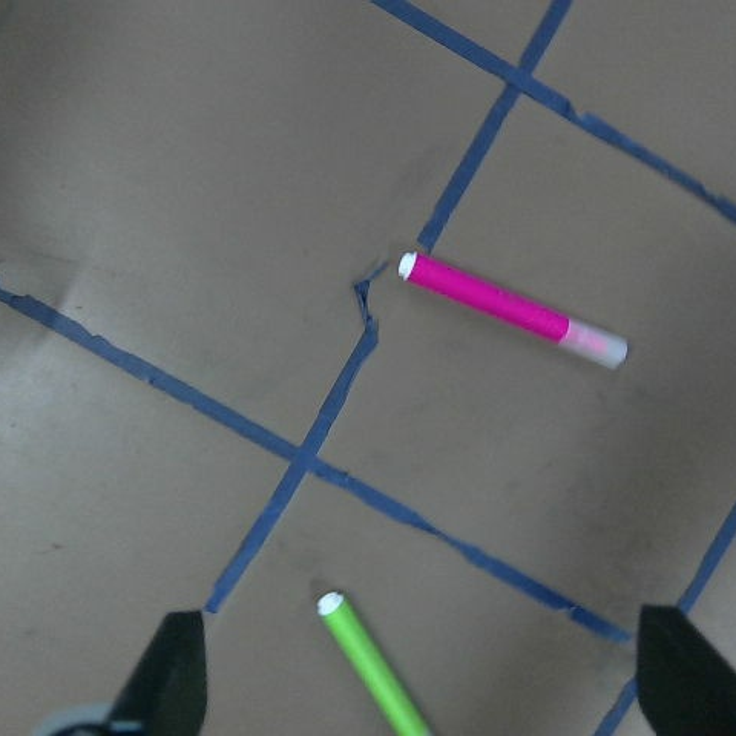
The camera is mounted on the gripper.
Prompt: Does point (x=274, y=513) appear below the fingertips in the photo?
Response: No.

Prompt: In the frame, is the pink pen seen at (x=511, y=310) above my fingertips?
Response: Yes.

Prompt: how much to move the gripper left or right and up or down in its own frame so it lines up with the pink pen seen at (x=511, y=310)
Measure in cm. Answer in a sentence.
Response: Move 6.5 cm to the right and 6.8 cm up.

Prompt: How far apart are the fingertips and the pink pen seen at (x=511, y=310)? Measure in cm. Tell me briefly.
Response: 24.3 cm from the fingertips.

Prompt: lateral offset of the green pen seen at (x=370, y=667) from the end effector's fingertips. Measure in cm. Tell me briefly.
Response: 1.0 cm to the left or so.

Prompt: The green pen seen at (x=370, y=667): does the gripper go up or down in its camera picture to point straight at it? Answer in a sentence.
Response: It's down.

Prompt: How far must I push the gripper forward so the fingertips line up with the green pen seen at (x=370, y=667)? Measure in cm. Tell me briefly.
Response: The green pen seen at (x=370, y=667): 21.8 cm.

